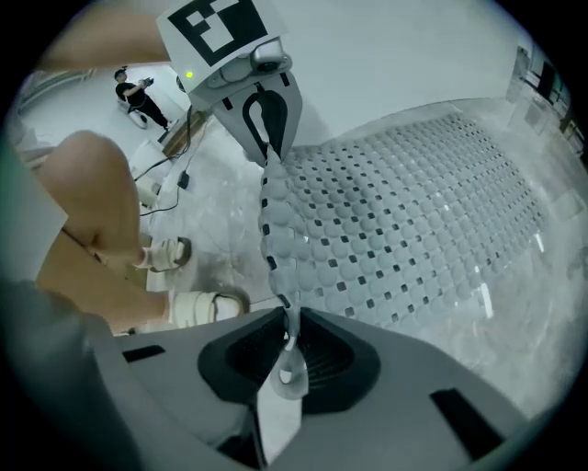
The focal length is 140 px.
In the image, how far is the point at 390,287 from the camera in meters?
0.150

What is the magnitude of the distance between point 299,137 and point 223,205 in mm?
290

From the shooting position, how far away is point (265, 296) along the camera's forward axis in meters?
0.250

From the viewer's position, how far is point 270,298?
245mm

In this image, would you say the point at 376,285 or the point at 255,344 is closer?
the point at 255,344

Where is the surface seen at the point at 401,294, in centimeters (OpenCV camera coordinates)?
(13.8, 7.1, 14.5)

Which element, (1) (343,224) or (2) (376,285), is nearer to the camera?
(2) (376,285)

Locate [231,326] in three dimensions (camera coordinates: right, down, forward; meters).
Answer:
(-0.037, 0.051, 0.070)

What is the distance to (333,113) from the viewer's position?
0.771 feet

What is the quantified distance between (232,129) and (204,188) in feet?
1.675

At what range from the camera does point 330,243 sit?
180 mm

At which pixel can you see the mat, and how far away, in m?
(404,212), 0.174 m

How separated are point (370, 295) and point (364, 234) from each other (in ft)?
0.267

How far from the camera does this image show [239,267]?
29.7 centimetres

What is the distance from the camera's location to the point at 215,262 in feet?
1.106

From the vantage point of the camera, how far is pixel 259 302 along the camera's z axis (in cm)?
25.2

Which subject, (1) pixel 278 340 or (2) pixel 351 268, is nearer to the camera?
(1) pixel 278 340

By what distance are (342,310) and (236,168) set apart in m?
0.509
